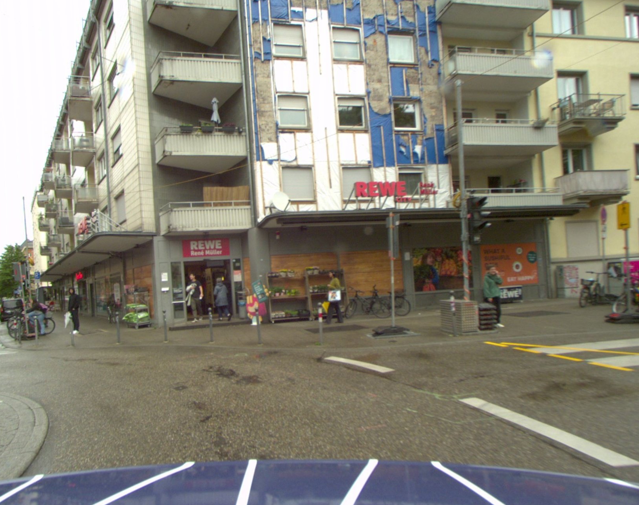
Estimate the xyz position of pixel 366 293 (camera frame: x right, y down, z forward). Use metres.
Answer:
(1.63, 1.60, 14.22)

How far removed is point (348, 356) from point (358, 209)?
5.90 metres

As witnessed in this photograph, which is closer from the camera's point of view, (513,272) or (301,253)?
(301,253)

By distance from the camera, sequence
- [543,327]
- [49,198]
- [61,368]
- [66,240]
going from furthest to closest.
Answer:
[49,198]
[66,240]
[543,327]
[61,368]

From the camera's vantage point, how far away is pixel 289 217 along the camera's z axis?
1130cm

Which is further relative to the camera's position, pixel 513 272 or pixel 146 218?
pixel 513 272

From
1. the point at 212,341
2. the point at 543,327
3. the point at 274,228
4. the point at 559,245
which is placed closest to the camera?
the point at 212,341

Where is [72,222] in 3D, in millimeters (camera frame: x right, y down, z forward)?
(-17587, -2198, 22772)

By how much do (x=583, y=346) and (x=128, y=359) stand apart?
10.1 m

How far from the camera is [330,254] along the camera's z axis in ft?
45.3

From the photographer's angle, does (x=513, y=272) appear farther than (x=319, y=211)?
Yes

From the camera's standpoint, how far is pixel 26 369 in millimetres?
7161

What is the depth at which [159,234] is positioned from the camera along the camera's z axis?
41.7 feet

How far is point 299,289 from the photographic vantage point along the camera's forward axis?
43.7 feet

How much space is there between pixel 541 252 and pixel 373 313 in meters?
8.94

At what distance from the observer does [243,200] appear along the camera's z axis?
1311 cm

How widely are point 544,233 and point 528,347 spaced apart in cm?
1066

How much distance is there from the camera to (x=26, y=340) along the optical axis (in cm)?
1136

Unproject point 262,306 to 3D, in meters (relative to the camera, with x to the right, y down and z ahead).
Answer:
(-2.06, 1.86, 12.20)

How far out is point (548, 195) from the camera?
16376 millimetres

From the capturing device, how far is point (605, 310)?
1372 centimetres

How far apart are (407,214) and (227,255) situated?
661cm

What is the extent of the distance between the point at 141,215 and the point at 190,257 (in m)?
2.36
